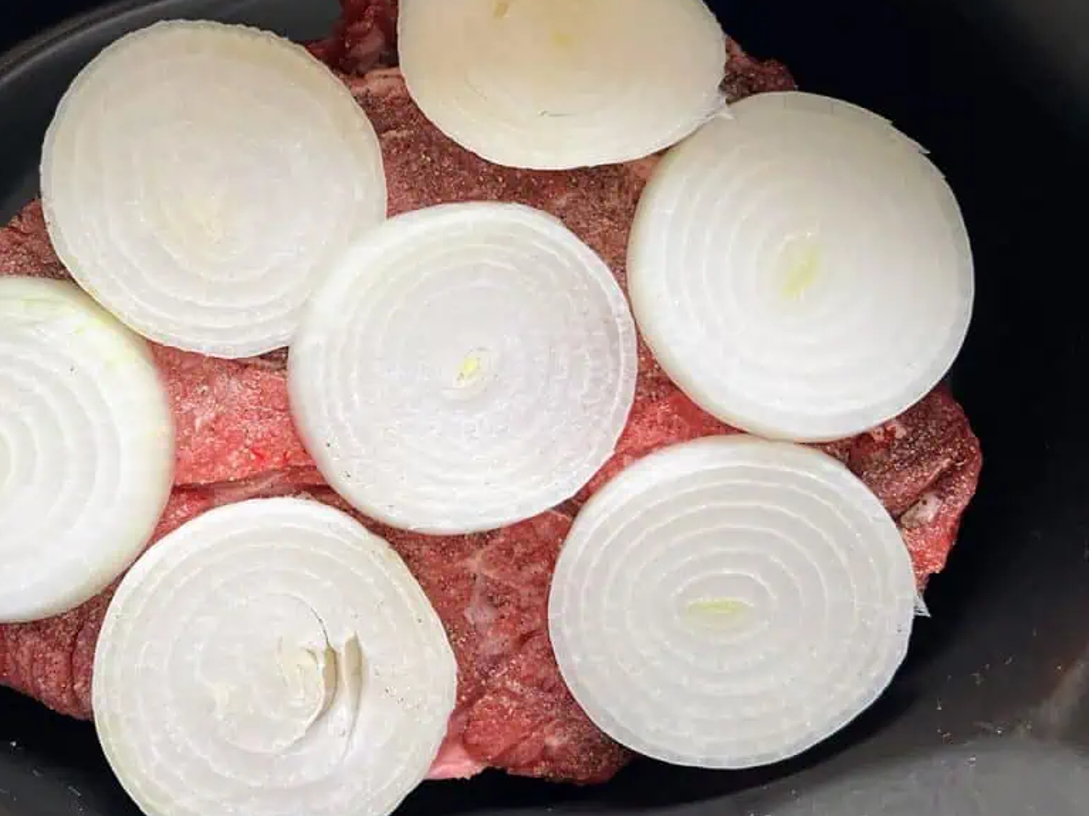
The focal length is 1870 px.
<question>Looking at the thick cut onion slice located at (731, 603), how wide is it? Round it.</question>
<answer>Around 3 in across.</answer>
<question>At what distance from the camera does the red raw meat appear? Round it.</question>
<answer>16 in or so.</answer>
